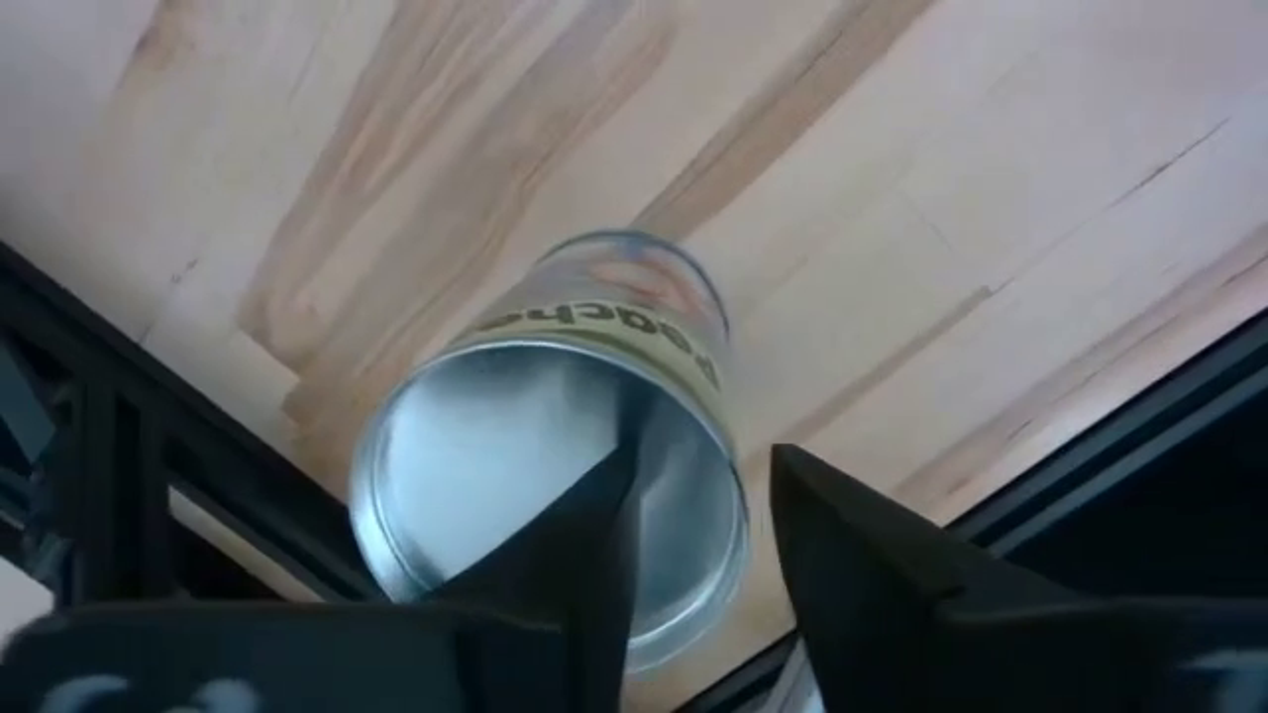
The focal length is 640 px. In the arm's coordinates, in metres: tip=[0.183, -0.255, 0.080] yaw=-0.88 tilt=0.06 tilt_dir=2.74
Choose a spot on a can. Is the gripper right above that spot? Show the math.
Can: pixel (609, 315)
Where the gripper would land: (699, 476)
Gap right in the picture ≈ -0.015 m
Gap up in the picture ≈ 0.026 m
Picture right, in the arm's axes = (cos(yaw), sin(yaw)) = (cos(-0.88), sin(-0.88)) = (0.637, -0.771)
Picture up, in the arm's axes = (-sin(yaw), cos(yaw)) = (0.771, 0.637)
Move = gap right * picture right + gap up * picture up = -0.015 * (0.637, -0.771) + 0.026 * (0.771, 0.637) = (0.010, 0.028) m
Goal = tip + move = (0.183, -0.255) + (0.010, 0.028) = (0.193, -0.227) m
Distance to move = sqrt(0.010^2 + 0.028^2) = 0.030 m
Lined up (within 0.02 m)? 0.030 >= 0.02, so no
